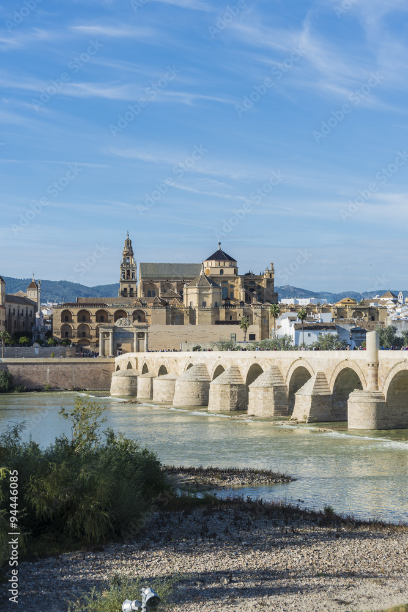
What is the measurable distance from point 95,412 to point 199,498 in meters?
3.69

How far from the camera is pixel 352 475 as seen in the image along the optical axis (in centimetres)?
2088

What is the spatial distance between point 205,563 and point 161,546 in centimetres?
127

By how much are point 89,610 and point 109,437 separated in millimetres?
7525

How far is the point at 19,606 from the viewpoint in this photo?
1077cm

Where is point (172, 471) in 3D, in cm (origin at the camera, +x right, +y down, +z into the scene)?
(-100, 531, 2145)

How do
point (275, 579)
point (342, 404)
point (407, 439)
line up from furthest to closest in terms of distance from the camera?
point (342, 404) > point (407, 439) > point (275, 579)

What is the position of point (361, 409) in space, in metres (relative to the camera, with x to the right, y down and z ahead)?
(6.93, 4.54, 29.44)

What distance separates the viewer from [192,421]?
3762cm

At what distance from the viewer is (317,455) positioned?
24.5 m

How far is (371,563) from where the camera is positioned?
1254 centimetres

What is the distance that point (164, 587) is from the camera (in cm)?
1100

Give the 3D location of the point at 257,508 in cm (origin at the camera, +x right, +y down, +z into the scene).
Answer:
(129, 489, 1616)

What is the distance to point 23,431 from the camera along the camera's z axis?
109ft

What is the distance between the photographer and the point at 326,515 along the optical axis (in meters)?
15.6

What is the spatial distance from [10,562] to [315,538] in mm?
6108

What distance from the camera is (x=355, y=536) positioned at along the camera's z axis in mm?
14086

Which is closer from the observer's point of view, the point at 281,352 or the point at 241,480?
the point at 241,480

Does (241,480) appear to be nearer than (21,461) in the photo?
No

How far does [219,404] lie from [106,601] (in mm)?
31677

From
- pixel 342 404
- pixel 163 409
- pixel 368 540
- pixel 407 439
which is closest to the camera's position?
pixel 368 540

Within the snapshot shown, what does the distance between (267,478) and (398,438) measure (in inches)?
363

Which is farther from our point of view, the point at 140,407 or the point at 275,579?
the point at 140,407
